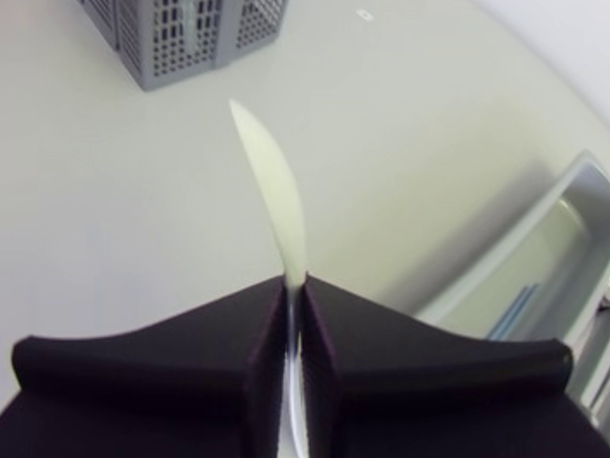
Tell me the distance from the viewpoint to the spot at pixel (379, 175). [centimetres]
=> Roughly 30 centimetres.
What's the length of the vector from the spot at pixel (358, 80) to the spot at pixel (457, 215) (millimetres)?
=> Roughly 153 millimetres.
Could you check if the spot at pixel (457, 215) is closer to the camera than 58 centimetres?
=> Yes.
